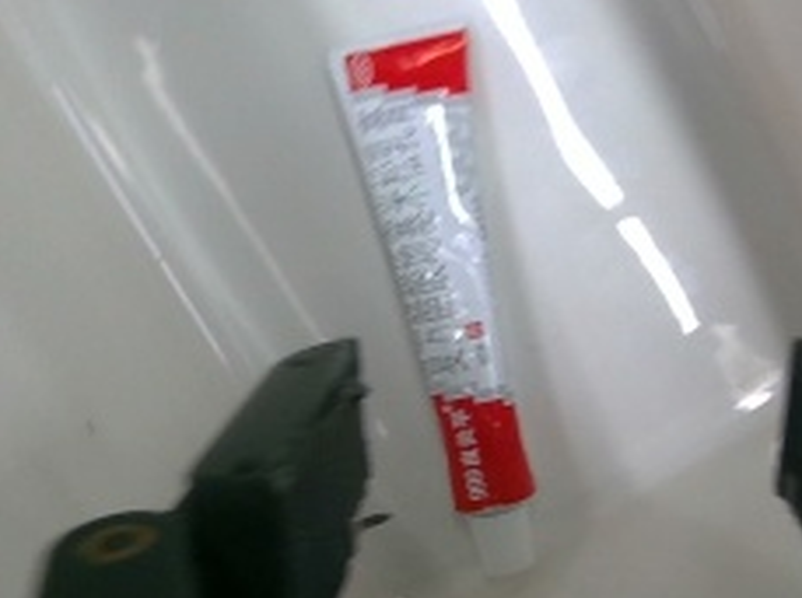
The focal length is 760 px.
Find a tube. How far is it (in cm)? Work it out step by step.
Position in the image: (439, 267)
Opposite edges: (400, 44), (471, 522)
Size in the image = sqrt((471 - 400)^2 + (522 - 44)^2) = 483 px
Real size: about 12.1 cm
Distance from the camera = focal length * real size / size in the image = 760 * 12.1 / 483 = 19.0 cm
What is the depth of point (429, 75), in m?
0.186
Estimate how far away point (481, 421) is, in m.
0.196
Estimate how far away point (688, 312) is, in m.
0.198
